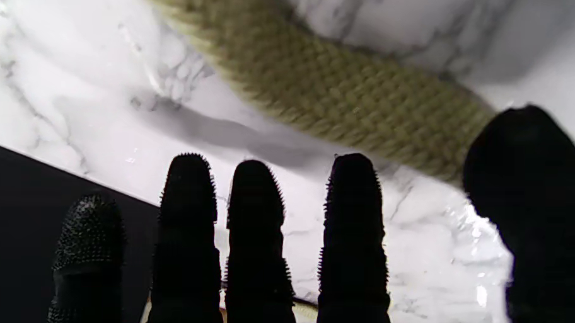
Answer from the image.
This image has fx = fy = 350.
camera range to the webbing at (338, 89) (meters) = 0.100
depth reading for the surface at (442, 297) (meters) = 0.311
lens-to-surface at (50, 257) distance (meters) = 0.175
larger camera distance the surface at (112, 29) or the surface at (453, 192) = surface at (453, 192)
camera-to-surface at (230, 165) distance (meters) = 0.169
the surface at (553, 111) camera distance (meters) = 0.118
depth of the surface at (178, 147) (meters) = 0.160
